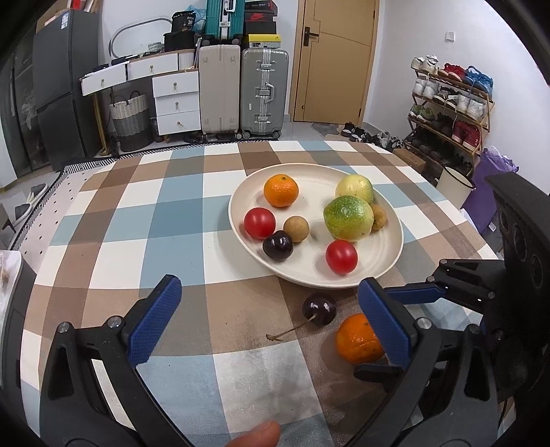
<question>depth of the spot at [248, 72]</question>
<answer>1.34 meters.</answer>
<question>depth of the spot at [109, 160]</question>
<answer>1.40 meters.</answer>
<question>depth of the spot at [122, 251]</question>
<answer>0.21 meters.</answer>
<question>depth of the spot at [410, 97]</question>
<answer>1.59 meters.</answer>
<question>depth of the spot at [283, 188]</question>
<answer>0.27 meters.</answer>
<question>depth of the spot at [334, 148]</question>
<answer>0.49 meters.</answer>
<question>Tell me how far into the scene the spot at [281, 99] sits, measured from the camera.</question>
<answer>1.53 meters.</answer>
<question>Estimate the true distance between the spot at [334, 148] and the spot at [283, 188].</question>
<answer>0.29 meters.</answer>
